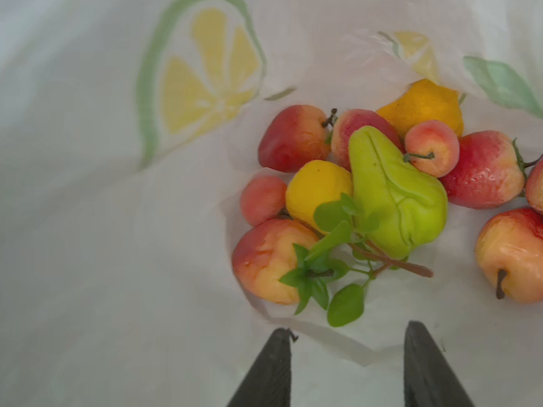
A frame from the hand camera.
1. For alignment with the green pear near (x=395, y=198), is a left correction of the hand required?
No.
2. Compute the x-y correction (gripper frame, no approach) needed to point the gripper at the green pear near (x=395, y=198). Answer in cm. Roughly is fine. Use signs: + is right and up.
(5, -2)
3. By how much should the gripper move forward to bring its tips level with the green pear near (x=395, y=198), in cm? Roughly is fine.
10
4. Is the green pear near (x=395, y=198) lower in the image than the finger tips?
No.
